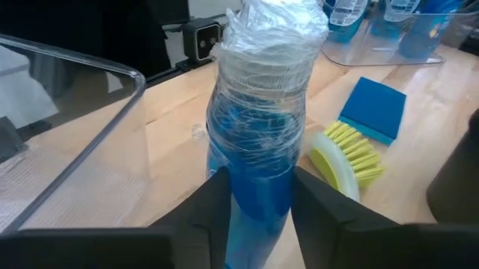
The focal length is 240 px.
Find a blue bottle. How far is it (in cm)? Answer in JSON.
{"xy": [257, 128], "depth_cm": 9.3}
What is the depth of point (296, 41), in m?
0.079
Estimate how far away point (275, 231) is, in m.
0.116
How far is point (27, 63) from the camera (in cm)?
16.6
